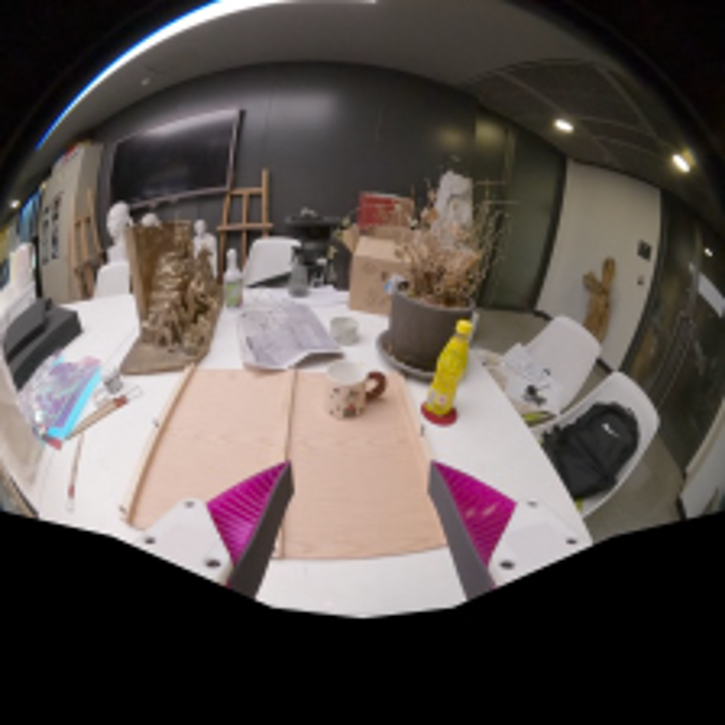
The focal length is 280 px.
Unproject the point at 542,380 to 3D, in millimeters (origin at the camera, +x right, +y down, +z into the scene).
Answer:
(958, 100, 1296)

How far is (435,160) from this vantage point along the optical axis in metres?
2.259

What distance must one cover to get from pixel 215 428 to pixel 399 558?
0.424 m

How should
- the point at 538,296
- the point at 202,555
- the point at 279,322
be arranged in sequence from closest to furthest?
1. the point at 202,555
2. the point at 279,322
3. the point at 538,296

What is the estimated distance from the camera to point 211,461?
1.468 ft

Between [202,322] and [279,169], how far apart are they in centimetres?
205.5

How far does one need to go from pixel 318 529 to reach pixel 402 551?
13.4 cm

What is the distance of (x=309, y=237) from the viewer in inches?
94.99

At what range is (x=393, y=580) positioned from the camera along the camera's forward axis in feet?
1.040

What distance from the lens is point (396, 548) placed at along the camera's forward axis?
361mm

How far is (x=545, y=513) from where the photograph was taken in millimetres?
84

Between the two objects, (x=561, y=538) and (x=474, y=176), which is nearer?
(x=561, y=538)

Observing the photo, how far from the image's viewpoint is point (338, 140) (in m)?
1.990

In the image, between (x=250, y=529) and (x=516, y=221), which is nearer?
(x=250, y=529)

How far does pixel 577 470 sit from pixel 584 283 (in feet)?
10.455

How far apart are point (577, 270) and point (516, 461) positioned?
3847mm

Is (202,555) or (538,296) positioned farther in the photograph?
(538,296)

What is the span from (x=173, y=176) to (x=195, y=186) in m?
0.299

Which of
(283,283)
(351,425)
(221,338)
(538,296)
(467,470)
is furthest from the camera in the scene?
(538,296)

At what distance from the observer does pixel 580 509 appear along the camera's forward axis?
2.223 ft

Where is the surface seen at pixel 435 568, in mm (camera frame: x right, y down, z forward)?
(110, 314, 334)

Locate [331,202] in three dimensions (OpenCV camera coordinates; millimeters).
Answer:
(-290, -1479, 2325)

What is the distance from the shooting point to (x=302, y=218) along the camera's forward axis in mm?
1984
